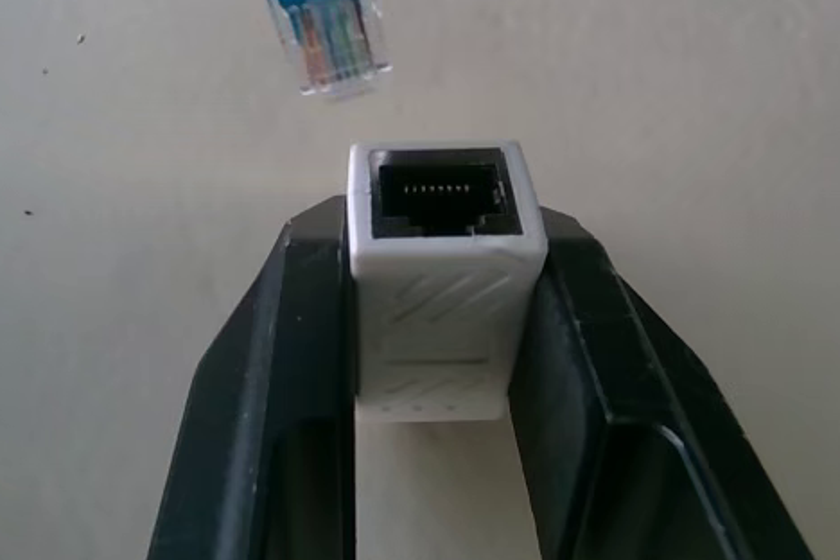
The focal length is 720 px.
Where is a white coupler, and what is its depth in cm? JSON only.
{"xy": [438, 288], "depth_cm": 7.6}
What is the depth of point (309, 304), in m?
0.068
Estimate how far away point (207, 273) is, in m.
0.109
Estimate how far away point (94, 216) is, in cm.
11.5
